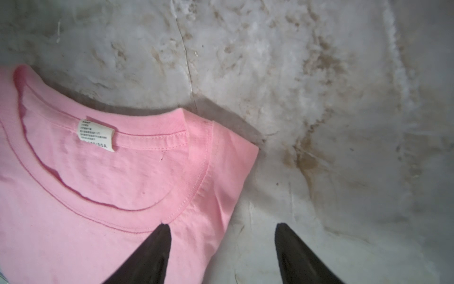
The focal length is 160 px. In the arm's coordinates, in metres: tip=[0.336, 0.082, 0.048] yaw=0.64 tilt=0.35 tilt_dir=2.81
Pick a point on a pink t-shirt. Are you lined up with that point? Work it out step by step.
Pink t-shirt: at (85, 199)
Where the gripper would land: (232, 204)
Gap right in the image ≈ -0.134 m
Gap up in the image ≈ -0.009 m (as if seen from straight overhead; perspective puts the point's pixel above the landing spot)
Image right, in the arm's axes = (cos(yaw), sin(yaw)) = (cos(0.64), sin(0.64)) = (0.802, 0.597)
Image up, in the arm's axes = (-sin(yaw), cos(yaw)) = (-0.597, 0.802)
Move = gap right * image right + gap up * image up = -0.134 * (0.802, 0.597) + (-0.009) * (-0.597, 0.802) = (-0.102, -0.087) m
Target = tip + move = (0.336, 0.082) + (-0.102, -0.087) = (0.234, -0.005) m
Distance to move = sqrt((-0.102)^2 + (-0.087)^2) = 0.134 m
Lined up (within 0.02 m)? 0.134 >= 0.02, so no
